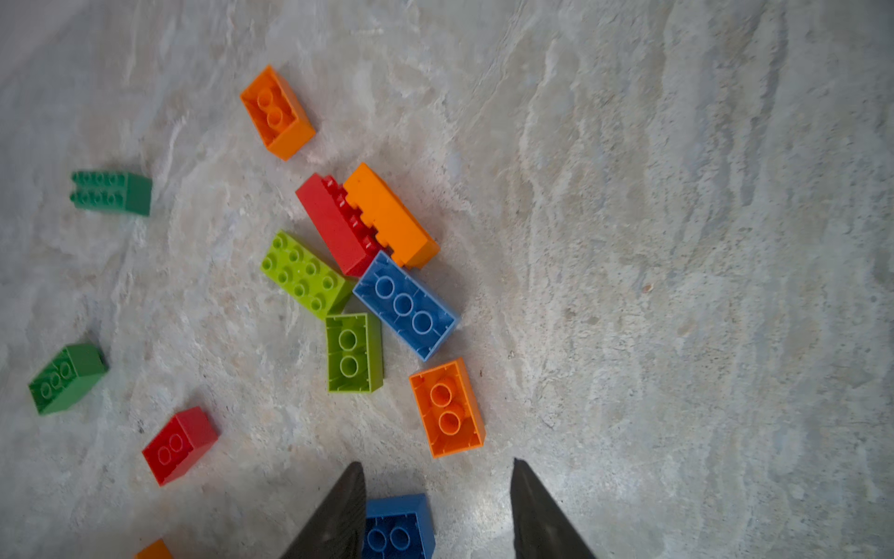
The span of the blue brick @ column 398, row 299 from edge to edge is 32 mm.
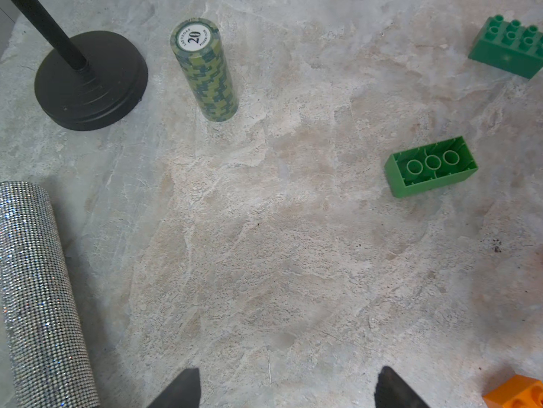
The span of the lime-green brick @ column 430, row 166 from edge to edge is 36 mm.
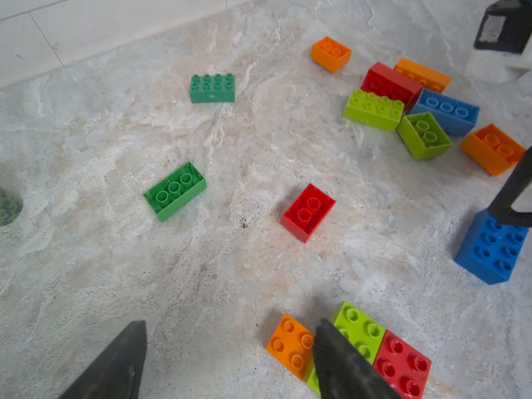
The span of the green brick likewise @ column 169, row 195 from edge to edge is 36 mm.
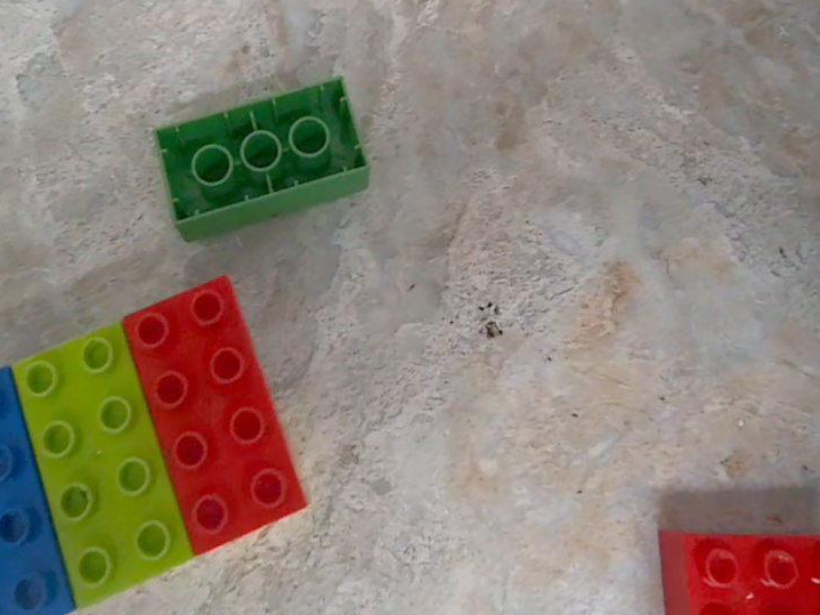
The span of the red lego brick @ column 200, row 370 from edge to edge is 30 mm.
